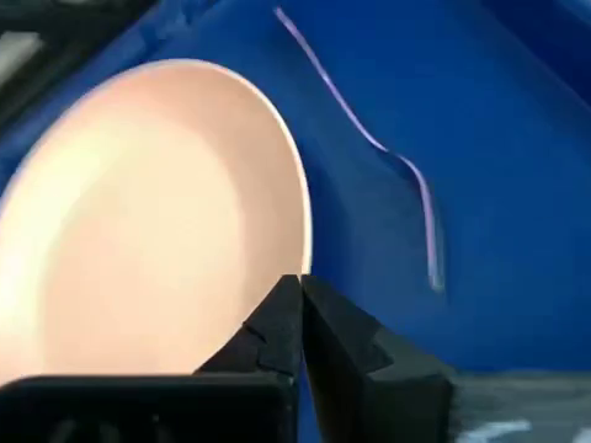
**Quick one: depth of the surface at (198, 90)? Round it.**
It's 24 cm away.

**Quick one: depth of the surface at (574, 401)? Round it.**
It's 4 cm away.

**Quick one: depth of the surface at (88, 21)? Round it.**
It's 33 cm away.

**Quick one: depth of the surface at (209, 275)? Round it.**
It's 22 cm away.

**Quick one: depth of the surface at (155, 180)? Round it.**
It's 26 cm away.

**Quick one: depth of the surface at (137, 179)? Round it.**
It's 26 cm away.

